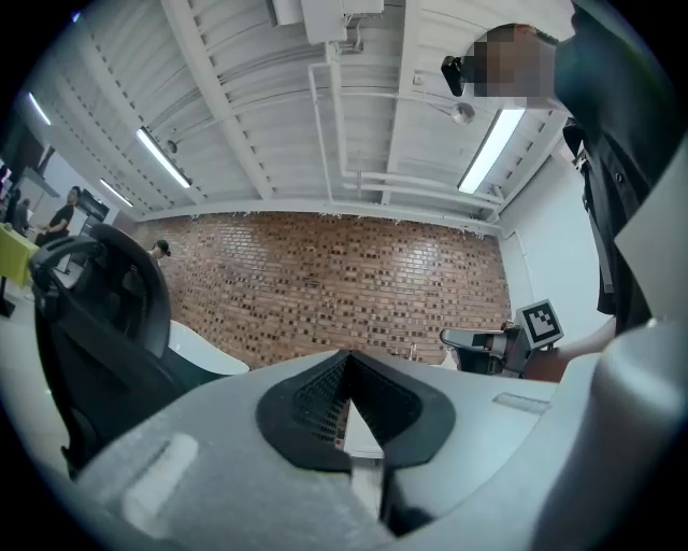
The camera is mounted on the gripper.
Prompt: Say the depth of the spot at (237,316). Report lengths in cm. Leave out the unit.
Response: 157.1

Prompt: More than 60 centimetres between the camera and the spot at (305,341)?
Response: Yes.

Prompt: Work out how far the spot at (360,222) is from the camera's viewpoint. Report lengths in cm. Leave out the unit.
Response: 194.5

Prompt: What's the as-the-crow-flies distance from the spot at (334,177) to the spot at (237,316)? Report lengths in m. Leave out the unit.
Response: 2.045

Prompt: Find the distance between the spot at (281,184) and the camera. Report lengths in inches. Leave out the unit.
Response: 84.6

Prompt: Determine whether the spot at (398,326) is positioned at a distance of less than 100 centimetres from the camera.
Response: No.

